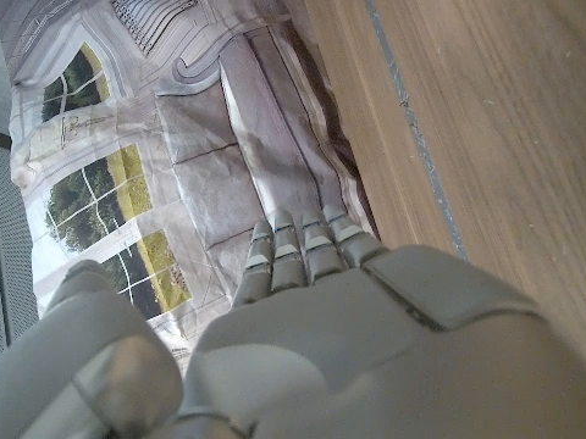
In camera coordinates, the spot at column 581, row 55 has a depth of 5.9 in.
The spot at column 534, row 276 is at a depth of 8.5 in.
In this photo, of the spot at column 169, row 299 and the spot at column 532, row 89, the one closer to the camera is the spot at column 532, row 89.
